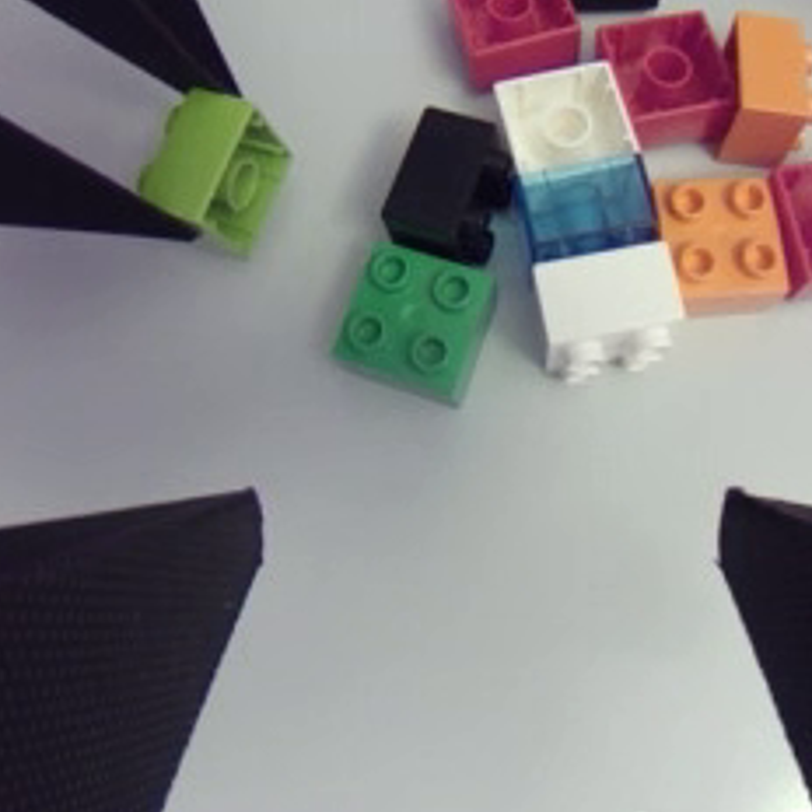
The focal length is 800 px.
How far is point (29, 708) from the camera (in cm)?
5.2
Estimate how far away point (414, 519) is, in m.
0.196
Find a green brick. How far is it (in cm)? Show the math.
Position in the image: (411, 334)
Endpoints: (352, 298), (481, 341)
Size in the image = sqrt((481 - 352)**2 + (341 - 298)**2) = 136 px
Actual size ~ 3.3 cm
Distance = focal length * actual size / size in the image = 800 * 3.3 / 136 = 19.4 cm
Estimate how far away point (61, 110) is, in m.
0.237
